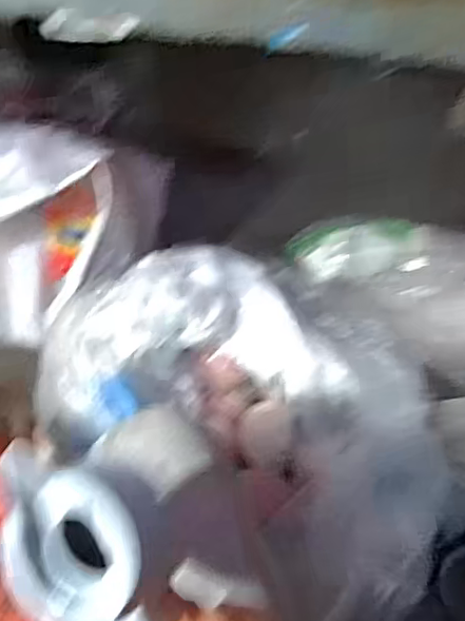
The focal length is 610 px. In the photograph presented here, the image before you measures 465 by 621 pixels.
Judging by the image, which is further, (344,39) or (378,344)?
(378,344)

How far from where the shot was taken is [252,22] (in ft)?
1.525

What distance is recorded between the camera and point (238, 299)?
0.732 metres

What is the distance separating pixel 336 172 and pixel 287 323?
3.103 ft

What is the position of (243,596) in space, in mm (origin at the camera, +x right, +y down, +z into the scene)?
(7, 198, 408)

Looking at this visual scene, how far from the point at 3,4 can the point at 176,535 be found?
0.392 meters

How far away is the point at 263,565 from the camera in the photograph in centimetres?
48.4

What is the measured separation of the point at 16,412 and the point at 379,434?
511 millimetres

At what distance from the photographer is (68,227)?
40.92 inches

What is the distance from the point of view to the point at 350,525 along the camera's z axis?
629 millimetres

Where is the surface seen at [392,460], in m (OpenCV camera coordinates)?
(0.157, 0.159, 0.660)

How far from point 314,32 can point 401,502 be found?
16.80 inches

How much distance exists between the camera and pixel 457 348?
88.5cm

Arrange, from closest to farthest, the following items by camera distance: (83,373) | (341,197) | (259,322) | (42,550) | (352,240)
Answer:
(42,550) < (83,373) < (259,322) < (352,240) < (341,197)

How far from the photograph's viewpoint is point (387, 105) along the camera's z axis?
1.525 m

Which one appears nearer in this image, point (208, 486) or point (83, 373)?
point (208, 486)

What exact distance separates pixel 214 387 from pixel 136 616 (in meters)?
0.453

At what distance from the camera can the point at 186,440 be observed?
479 mm

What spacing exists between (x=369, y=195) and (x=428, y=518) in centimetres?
108.6

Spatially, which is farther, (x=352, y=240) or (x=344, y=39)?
(x=352, y=240)

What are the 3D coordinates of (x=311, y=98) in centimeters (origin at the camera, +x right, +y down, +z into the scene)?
(15.3, -45.5, 153.8)

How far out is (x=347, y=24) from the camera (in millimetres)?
462

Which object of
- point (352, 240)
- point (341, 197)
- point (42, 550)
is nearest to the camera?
point (42, 550)
